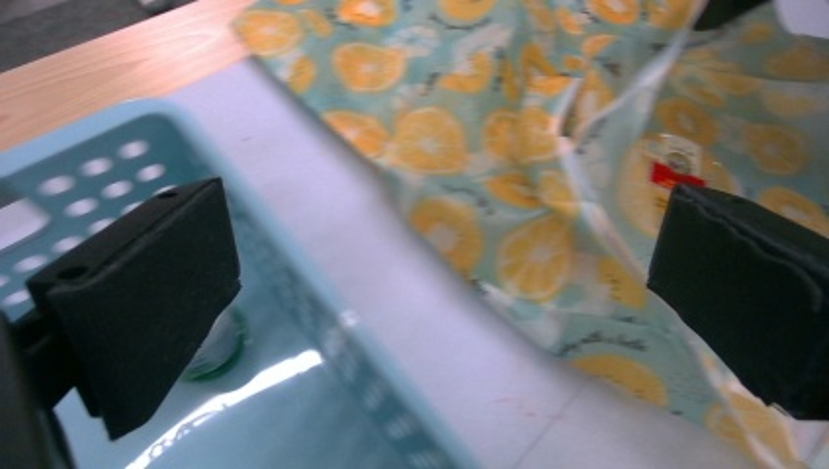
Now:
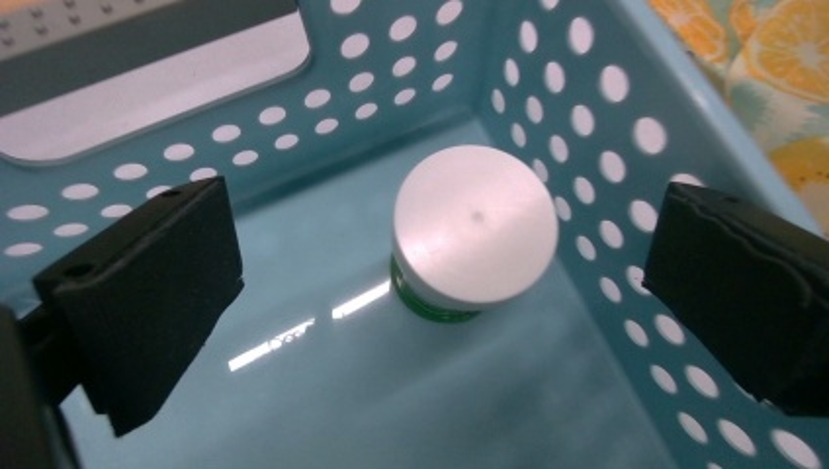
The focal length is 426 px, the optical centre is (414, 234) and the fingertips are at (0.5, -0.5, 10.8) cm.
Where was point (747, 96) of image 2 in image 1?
[391, 177]
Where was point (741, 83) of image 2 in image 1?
[387, 169]
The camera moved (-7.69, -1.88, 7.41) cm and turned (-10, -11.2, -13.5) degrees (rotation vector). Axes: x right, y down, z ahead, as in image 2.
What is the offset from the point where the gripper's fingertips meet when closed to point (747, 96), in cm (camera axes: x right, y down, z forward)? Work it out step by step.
In image 1: (391, 177)
Lens distortion: small
With the camera's turn undone = (391, 177) rotated by (10, 11.2, 13.5) degrees = (499, 104)
Parallax in x = 499 - 747 = -248 px
Pixels from centre = 499 - 414 = 85 px
Depth = (focal length * move right - pixels from centre * move ahead) / parallax = (426 * (-7.69) - 85 * 7.41) / (-248) = (-3275.94 - 629.85) / (-248) = -3905.79 / (-248) = 15.7 cm
Right of the camera ≈ 12.4 cm
Down from the camera ≈ -5.2 cm
From the fingertips = (right, down, depth) - fingertips = (12.4, -5.2, 15.7) - (0.5, -0.5, 10.8) = (11.9, -4.7, 4.9) cm
Would closing now pinch that exact spot? no
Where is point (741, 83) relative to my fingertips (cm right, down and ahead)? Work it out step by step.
In image 1: (387, 169)
Lens distortion: small
With the camera's turn undone = (387, 169) rotated by (10, 11.2, 13.5) degrees = (497, 95)
Parallax in x = 497 - 741 = -244 px
Pixels from centre = 497 - 414 = 83 px
Depth = (focal length * move right - pixels from centre * move ahead) / parallax = (426 * (-7.69) - 83 * 7.41) / (-244) = (-3275.94 - 615.03) / (-244) = -3890.97 / (-244) = 15.9 cm
Right of the camera ≈ 12.4 cm
Down from the camera ≈ -5.8 cm
From the fingertips = (right, down, depth) - fingertips = (12.4, -5.8, 15.9) - (0.5, -0.5, 10.8) = (11.9, -5.3, 5.1) cm
Would closing now pinch that exact spot? no
